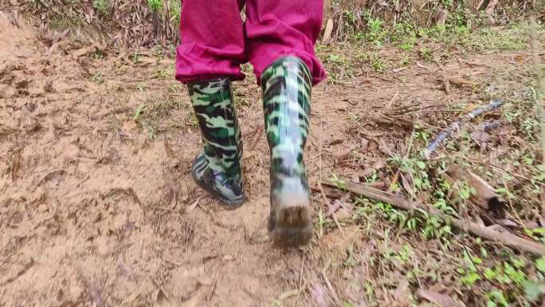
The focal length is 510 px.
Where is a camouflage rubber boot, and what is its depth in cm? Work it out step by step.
Pixel: (288, 149)
Edges: (285, 58), (290, 245)
Span in pixels = sqrt((290 - 285)^2 + (245 - 58)^2) = 187 px
Actual span ≈ 33.4 cm
Depth = focal length * actual span / span in pixels = 510 * 33.4 / 187 = 91.1 cm
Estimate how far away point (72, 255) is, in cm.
112.8
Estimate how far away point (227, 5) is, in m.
0.99
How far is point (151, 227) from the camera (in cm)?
119.8
